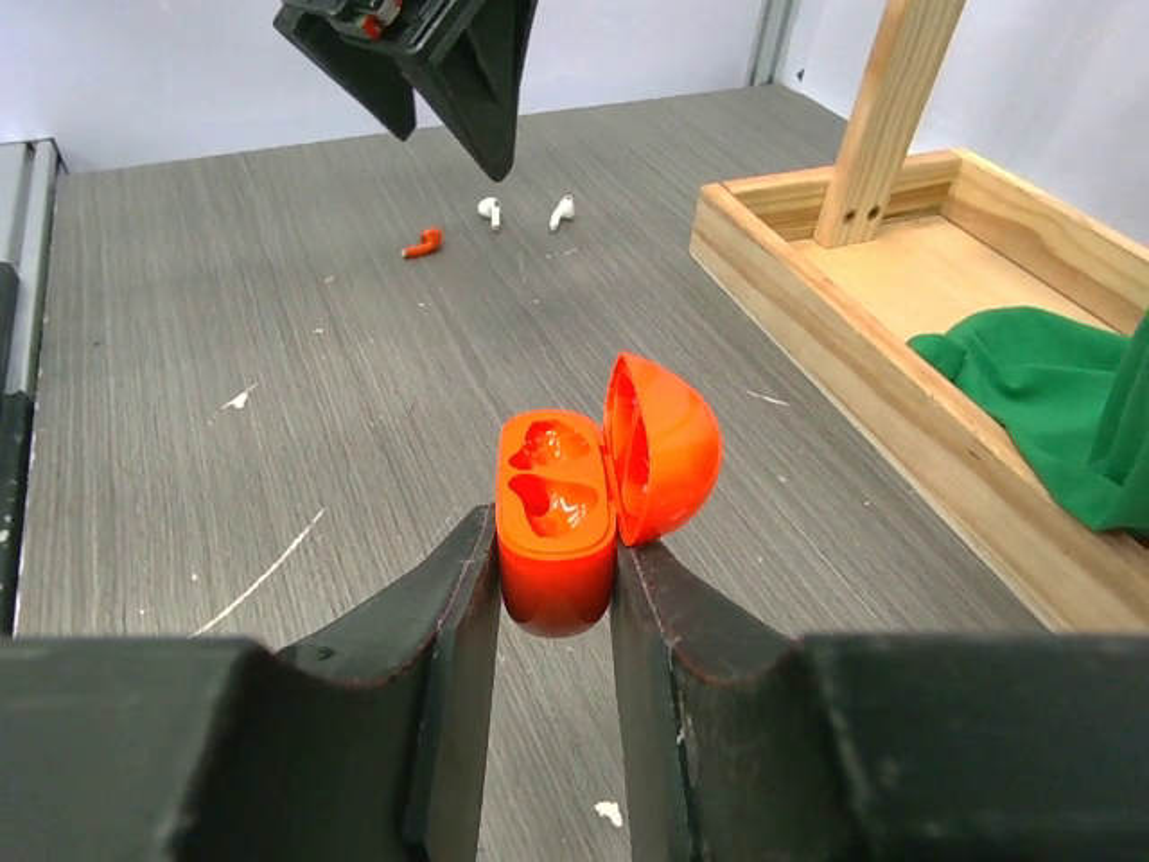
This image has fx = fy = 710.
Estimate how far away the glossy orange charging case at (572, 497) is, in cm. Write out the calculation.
Real size ≈ 4.6 cm
Endpoints: (500, 577), (681, 380)
Size in pixels = sqrt((681 - 500)^2 + (577 - 380)^2) = 268 px
Depth = focal length * real size / size in pixels = 710 * 4.6 / 268 = 12.2 cm
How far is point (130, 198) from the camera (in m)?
0.525
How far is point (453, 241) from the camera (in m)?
0.501
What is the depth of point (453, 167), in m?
0.584
